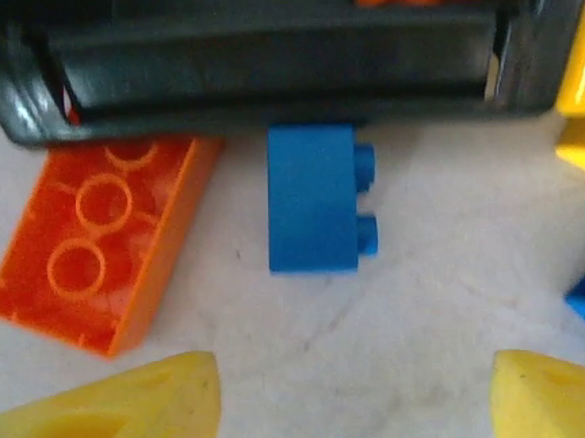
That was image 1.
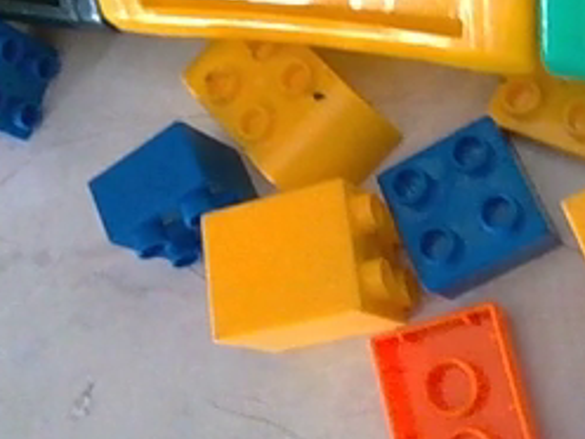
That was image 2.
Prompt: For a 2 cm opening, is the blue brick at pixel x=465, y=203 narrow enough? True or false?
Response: False.

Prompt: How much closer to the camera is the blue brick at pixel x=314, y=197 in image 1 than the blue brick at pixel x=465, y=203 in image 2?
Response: 10.1 cm.

